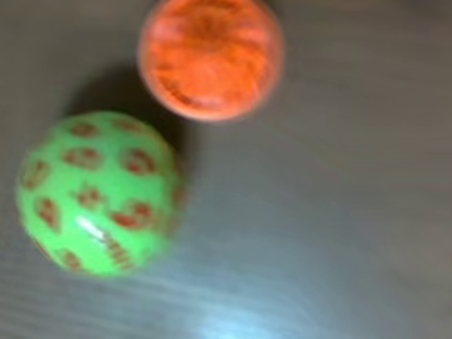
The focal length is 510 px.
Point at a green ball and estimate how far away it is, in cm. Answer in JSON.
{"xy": [99, 181], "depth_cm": 17.5}
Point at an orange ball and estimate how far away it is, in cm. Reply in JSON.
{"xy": [211, 36], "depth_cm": 19.5}
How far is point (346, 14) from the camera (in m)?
0.209
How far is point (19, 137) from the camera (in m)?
0.241
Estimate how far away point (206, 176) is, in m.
0.233
